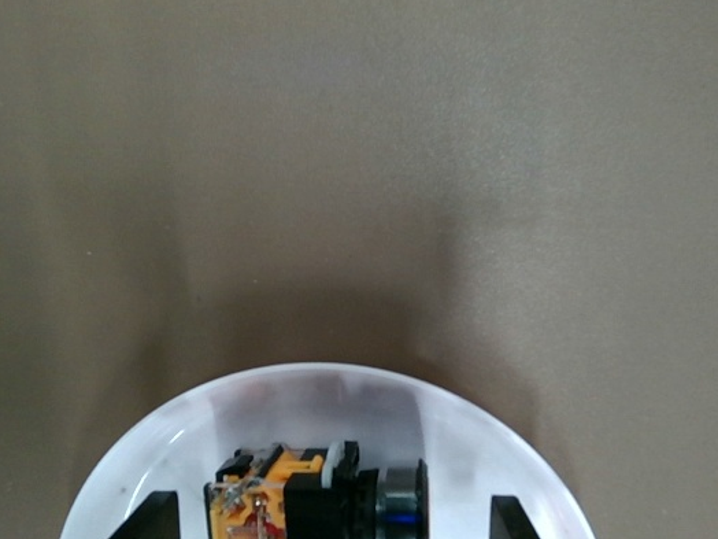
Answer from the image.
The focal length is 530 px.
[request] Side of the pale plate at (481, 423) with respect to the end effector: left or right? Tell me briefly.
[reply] The pale plate at (481, 423) is positioned to the gripper's right.
